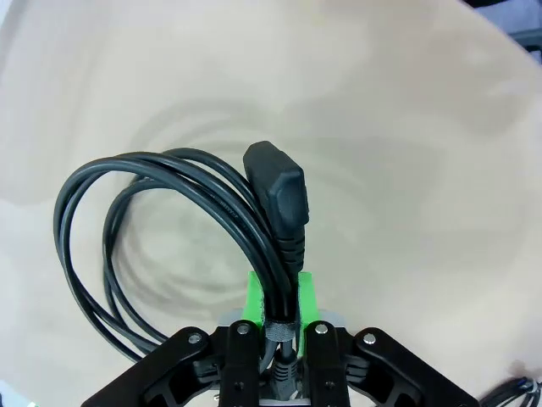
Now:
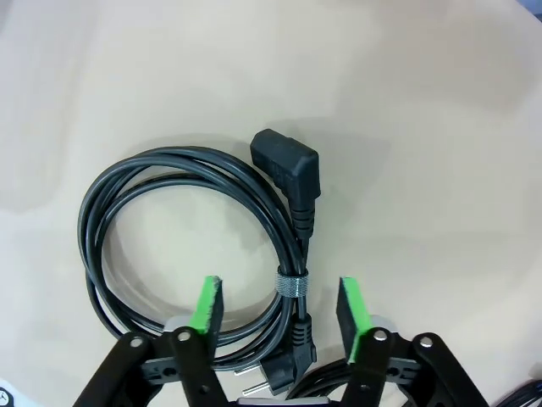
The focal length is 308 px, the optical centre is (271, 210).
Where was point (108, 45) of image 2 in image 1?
[119, 52]
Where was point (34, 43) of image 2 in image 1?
[47, 45]
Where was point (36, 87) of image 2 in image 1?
[48, 87]
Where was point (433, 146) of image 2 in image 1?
[405, 149]
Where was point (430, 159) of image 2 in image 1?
[402, 161]
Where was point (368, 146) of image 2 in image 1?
[347, 148]
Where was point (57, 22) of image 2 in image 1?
[70, 27]
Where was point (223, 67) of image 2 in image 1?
[221, 77]
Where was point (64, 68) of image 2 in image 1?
[76, 70]
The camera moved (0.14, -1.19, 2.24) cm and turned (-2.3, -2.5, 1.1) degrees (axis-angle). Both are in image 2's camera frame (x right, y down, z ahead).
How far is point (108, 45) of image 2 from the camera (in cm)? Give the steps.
Match in image 1: (119, 52)
Lens distortion: too large to triangulate
Depth ≈ 15.6 cm
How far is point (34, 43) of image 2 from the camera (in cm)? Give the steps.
Match in image 1: (47, 45)
Lens distortion: too large to triangulate
Depth ≈ 15.6 cm
